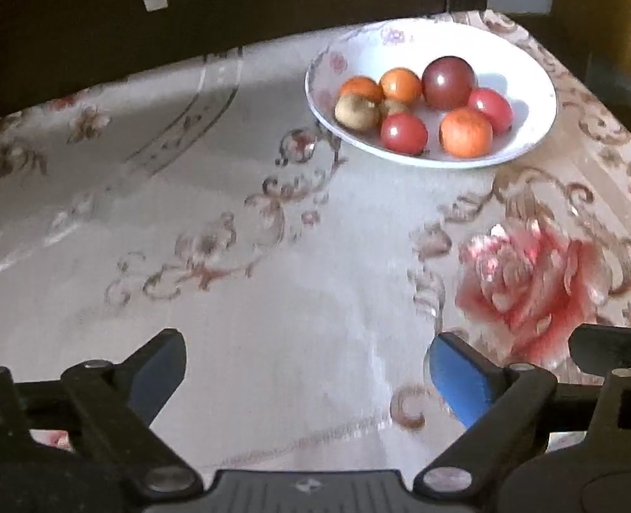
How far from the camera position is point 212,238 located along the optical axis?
27.2 cm

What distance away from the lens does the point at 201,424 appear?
0.207 m

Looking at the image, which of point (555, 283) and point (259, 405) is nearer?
point (259, 405)

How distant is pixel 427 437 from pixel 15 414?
17.3 cm

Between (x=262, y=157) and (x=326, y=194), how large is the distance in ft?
0.183

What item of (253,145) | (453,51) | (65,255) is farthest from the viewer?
(453,51)

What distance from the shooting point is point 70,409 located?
79mm

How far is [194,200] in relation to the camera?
290 millimetres

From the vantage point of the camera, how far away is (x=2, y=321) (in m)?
0.236

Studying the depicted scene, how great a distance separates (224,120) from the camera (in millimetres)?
334

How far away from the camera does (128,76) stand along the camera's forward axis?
35.7 centimetres

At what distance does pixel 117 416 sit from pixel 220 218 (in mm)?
211

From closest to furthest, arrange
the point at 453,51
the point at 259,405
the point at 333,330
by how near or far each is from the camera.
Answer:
the point at 259,405 < the point at 333,330 < the point at 453,51

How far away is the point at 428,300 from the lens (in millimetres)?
238

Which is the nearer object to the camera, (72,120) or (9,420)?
(9,420)

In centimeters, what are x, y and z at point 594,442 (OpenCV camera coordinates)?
(4.7, 3.2, 6.5)

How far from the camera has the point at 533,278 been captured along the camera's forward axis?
0.238 metres

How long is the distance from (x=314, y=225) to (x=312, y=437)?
0.122 m

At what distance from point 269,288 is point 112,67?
9.71 inches

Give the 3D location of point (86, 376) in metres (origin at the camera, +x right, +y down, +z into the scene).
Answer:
(-0.048, 0.026, 0.089)

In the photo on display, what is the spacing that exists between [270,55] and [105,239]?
20.1cm

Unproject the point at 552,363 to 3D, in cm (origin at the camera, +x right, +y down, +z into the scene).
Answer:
(11.7, 5.4, 20.9)

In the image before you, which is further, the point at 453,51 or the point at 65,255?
the point at 453,51
